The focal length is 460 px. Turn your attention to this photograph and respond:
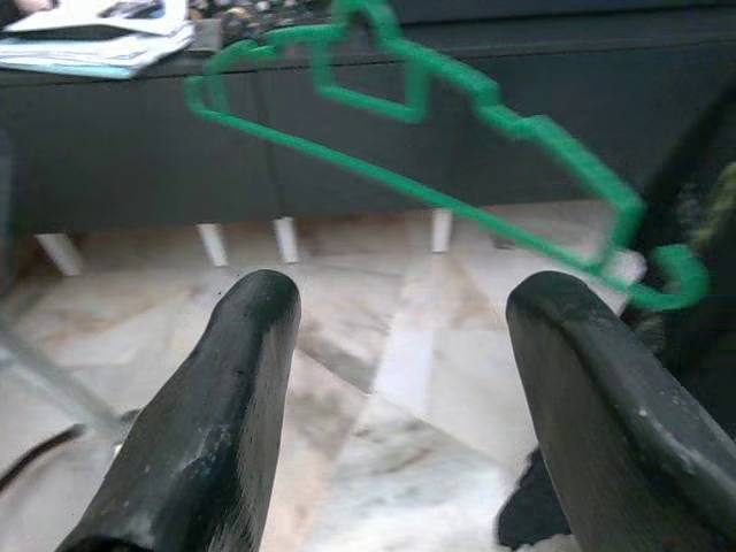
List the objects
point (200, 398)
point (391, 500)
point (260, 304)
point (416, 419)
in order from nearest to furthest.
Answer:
point (200, 398) < point (260, 304) < point (391, 500) < point (416, 419)

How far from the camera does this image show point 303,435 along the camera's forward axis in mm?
883

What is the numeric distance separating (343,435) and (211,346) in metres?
0.860

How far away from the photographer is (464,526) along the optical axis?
76.3cm

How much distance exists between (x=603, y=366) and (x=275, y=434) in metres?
0.056

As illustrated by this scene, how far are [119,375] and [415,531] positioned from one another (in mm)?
679

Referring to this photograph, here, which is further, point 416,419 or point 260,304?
point 416,419

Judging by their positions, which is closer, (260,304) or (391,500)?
(260,304)

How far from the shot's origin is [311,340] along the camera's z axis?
1.041m

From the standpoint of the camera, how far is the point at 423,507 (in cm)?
78.5

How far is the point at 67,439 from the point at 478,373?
2.624 feet

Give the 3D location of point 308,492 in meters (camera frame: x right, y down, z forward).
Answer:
(-0.103, 0.368, 0.808)

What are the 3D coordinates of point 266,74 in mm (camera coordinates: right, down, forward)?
(-176, -359, 795)

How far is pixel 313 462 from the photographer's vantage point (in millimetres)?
845

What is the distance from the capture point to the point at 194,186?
3.075 feet

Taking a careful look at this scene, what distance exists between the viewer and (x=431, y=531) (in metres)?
0.757

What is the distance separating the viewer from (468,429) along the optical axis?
0.883m

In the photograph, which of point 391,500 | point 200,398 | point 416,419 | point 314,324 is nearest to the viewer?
point 200,398

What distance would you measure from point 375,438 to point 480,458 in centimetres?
19.4

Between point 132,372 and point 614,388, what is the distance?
1080 millimetres

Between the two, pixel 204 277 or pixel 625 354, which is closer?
pixel 625 354

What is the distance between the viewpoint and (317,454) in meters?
0.855

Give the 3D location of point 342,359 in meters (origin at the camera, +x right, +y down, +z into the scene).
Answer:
(-0.056, 0.168, 1.006)
